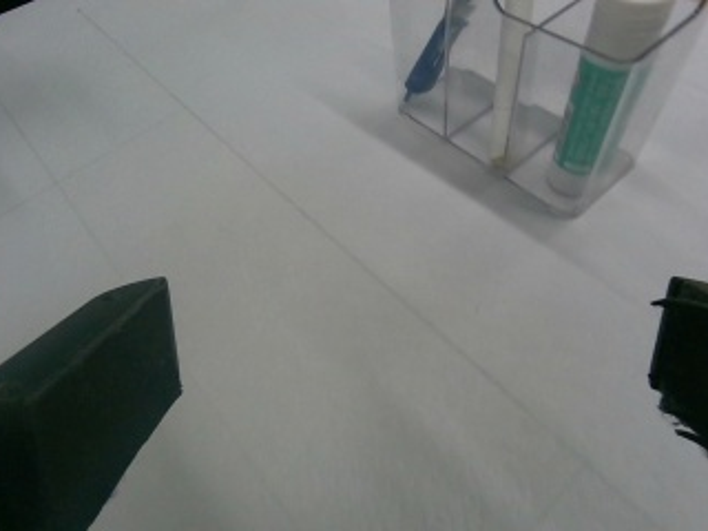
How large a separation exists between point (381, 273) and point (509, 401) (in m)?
0.081

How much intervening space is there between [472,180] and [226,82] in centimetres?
18.7

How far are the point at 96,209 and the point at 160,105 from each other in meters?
0.092

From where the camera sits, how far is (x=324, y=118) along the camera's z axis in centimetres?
29.8

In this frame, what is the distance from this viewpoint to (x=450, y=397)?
19.2 cm

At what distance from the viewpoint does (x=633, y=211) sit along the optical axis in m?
0.229

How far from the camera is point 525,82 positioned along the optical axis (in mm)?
198

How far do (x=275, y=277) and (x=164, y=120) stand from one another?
15.5 centimetres

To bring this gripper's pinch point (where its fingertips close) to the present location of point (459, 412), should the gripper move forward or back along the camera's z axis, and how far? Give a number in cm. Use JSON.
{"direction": "forward", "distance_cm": 7.6}

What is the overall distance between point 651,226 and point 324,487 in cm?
18.8

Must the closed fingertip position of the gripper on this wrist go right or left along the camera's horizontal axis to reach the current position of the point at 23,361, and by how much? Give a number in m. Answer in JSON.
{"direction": "left", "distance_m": 0.055}

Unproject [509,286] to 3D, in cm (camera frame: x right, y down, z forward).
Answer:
(7.1, 1.0, 21.6)

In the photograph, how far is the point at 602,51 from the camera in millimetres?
201

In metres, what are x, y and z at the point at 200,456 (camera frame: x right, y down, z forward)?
(-0.061, 0.076, 0.193)

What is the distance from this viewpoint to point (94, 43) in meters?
0.383

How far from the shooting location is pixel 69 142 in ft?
1.040

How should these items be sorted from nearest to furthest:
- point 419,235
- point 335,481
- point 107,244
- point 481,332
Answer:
point 335,481 → point 481,332 → point 419,235 → point 107,244

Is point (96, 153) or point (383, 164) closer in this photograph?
point (383, 164)

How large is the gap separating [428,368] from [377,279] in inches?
1.95

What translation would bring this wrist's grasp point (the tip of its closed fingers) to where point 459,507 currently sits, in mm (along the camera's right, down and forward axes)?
(25, 80, 58)

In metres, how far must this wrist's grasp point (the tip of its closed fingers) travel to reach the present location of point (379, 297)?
0.110

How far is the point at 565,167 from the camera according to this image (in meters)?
0.211

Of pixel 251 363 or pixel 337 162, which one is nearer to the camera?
pixel 251 363

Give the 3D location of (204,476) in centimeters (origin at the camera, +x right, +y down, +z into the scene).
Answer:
(-5.8, 8.2, 18.8)

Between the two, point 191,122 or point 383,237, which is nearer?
point 383,237

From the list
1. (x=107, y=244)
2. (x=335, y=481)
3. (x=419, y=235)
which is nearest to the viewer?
(x=335, y=481)

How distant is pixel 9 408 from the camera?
0.179 feet
